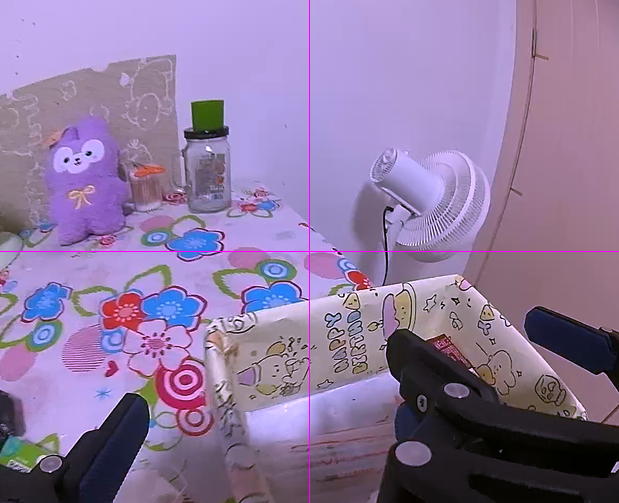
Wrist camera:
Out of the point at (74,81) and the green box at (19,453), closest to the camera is the green box at (19,453).
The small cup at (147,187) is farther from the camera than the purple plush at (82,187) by 10.2 centimetres.
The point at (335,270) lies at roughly 41.3 centimetres from the camera.
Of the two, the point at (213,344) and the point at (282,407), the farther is the point at (282,407).
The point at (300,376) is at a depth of 20.9 centimetres.
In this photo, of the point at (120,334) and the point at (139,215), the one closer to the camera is the point at (120,334).
